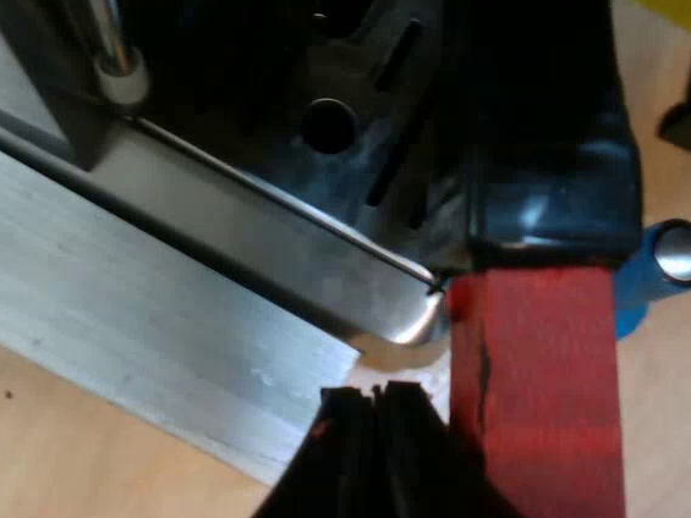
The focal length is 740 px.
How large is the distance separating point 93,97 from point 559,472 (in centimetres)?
17.1

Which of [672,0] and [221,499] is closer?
[672,0]

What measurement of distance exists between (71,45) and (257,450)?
0.12 meters

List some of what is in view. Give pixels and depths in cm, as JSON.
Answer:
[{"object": "wooden table", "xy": [60, 457], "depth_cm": 26.2}, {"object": "espresso machine", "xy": [354, 115], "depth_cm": 24.7}, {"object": "blue tamper", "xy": [659, 274], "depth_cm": 24.3}, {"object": "steel wand", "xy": [115, 42], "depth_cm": 18.1}]

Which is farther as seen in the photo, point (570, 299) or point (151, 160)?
point (151, 160)

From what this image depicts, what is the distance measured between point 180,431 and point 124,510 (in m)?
0.06

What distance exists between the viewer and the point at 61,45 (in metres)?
0.18

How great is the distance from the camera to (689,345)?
314 mm

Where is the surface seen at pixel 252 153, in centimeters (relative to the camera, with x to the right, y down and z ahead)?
(-3.0, -3.4, 23.8)

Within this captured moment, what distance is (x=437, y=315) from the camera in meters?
0.24

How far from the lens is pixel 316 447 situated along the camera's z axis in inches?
3.71

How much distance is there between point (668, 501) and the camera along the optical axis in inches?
11.77

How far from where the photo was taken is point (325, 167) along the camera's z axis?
9.52 inches

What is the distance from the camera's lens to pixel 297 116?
0.24 meters

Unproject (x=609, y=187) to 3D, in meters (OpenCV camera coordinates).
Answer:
(0.035, -0.009, 0.098)

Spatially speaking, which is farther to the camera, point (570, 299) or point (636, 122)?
point (636, 122)

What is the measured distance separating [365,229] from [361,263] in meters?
0.01

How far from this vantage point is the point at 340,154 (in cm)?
24.4
